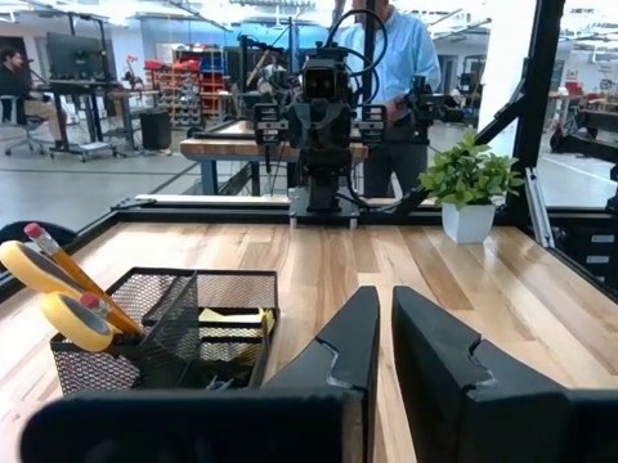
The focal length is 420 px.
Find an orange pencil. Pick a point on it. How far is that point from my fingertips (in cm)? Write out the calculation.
Where the fingertips would meet: pixel (392, 307), depth: about 11.0 cm
Orange pencil: pixel (121, 320), depth: about 24.6 cm
Forward = object depth - fingertip depth = 24.6 - 11.0 = 13.6 cm
Right of the fingertips: about -14.8 cm
Down from the fingertips: about 3.2 cm
Distance = sqrt(forward^2 + right^2 + down^2) = sqrt(13.6^2 + (-14.8)^2 + 3.2^2) = 20.4 cm
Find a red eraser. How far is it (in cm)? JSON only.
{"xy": [35, 230], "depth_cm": 22.2}
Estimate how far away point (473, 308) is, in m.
0.496
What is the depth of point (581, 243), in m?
0.792
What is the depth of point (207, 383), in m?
0.351
